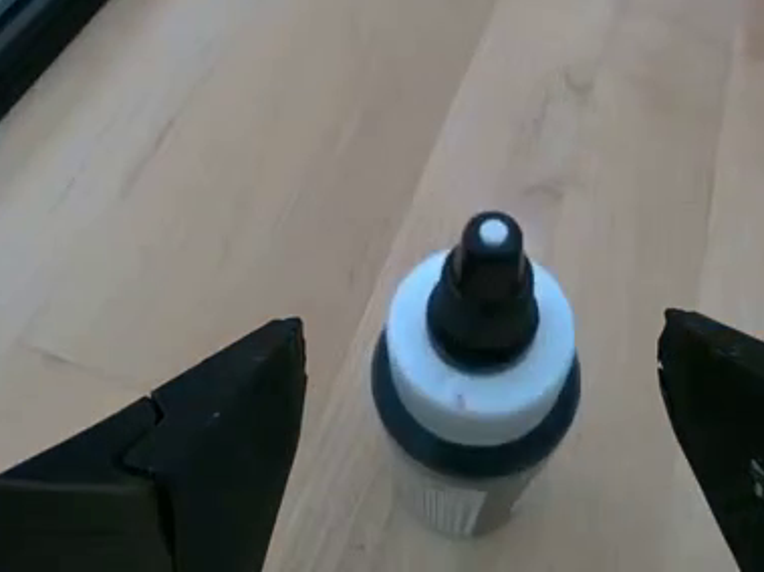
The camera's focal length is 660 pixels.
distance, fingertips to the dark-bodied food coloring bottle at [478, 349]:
1.8 cm
